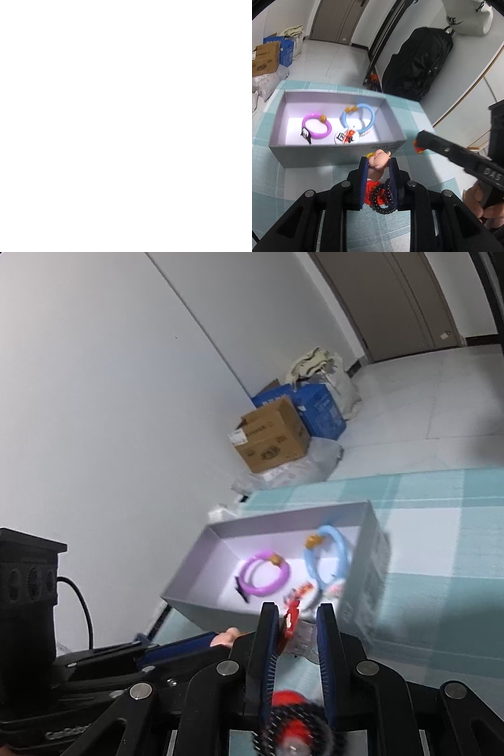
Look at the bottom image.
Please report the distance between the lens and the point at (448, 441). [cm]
89.0

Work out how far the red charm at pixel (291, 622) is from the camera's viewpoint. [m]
0.112

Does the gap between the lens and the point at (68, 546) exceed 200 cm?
nope

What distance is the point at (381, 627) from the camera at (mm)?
173

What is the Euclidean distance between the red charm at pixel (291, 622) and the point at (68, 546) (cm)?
95.1

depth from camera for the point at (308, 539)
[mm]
242

